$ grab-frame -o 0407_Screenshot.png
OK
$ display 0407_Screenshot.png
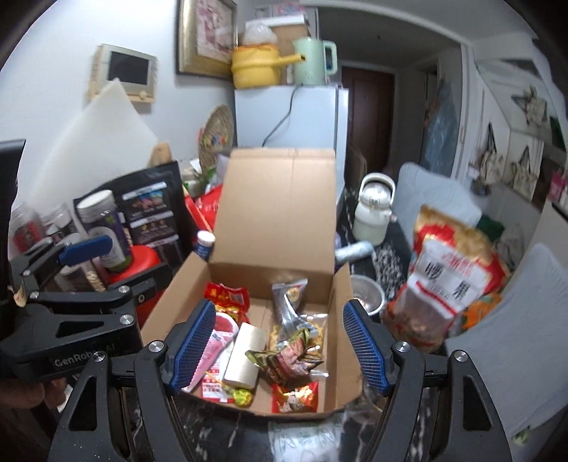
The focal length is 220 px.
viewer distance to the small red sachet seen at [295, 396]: 0.241 m.
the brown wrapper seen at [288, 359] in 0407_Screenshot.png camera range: 0.253 m.
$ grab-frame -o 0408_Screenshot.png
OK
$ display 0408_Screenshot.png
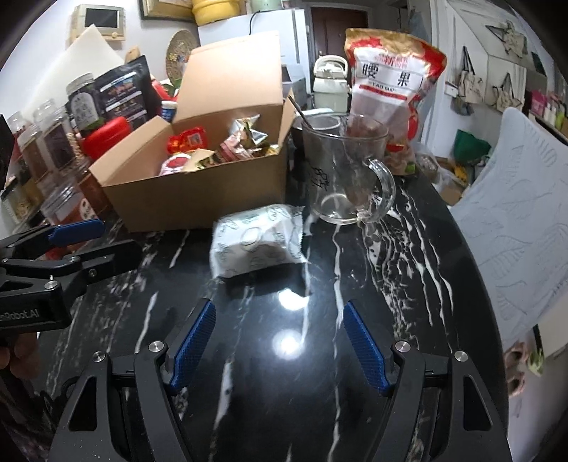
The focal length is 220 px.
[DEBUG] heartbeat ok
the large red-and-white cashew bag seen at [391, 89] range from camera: 0.224 m.
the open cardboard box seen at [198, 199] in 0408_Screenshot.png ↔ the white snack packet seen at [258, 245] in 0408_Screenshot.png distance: 0.095 m.
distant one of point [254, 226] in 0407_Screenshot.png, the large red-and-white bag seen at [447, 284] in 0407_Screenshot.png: Point [254, 226] in 0407_Screenshot.png.
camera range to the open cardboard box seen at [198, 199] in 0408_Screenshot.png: 0.220 m.
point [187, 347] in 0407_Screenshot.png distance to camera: 0.079 m.
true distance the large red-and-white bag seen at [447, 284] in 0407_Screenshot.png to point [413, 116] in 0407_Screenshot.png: 3.213 m.
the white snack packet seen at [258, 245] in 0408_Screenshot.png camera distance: 0.179 m.
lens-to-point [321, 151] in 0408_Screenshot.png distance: 0.181 m.
